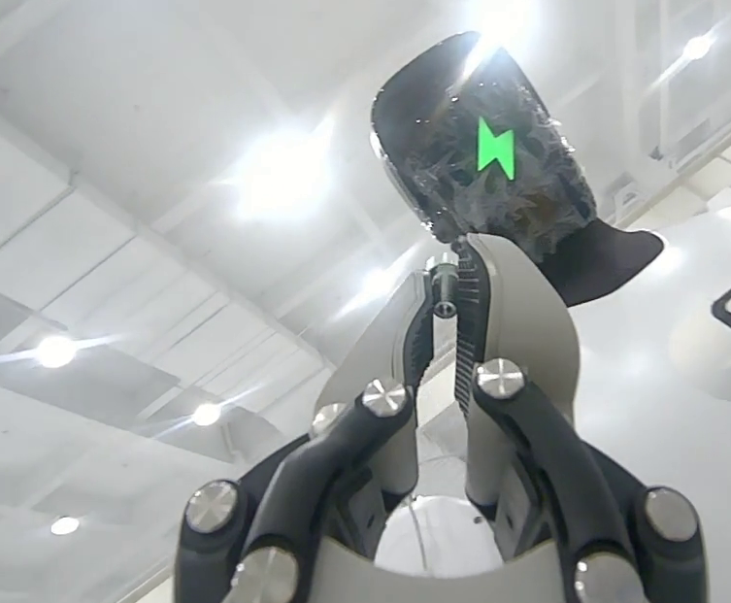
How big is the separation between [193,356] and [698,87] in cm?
613.6

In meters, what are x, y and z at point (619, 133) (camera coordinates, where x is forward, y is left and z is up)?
(4.468, -2.718, 1.772)

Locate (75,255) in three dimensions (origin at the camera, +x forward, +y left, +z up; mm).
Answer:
(4430, 2572, 415)

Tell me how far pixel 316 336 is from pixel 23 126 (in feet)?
10.87

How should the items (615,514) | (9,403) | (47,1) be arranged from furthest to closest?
1. (9,403)
2. (47,1)
3. (615,514)

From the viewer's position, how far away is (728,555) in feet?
0.70

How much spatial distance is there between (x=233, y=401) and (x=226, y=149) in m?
2.96

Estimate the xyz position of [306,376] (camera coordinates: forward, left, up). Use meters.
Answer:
(5.792, 0.628, -0.887)

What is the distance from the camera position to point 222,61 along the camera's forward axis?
361.9 centimetres

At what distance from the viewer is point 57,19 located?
3.30 meters

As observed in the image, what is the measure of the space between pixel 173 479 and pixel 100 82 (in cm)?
444.6

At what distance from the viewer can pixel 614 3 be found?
3.54 meters

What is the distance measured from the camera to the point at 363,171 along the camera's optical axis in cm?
429.0

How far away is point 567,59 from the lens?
3896 millimetres

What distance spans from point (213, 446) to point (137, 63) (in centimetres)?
425.2

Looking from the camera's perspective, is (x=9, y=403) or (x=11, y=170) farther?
(x=9, y=403)

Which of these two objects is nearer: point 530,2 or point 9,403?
point 530,2

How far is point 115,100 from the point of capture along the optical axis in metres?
3.71

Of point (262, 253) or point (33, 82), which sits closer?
point (33, 82)

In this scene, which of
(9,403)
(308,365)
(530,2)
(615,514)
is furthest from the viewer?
(308,365)

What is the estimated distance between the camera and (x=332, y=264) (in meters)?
4.91

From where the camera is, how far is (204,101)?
381.1 centimetres

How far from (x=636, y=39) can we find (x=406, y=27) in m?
2.13
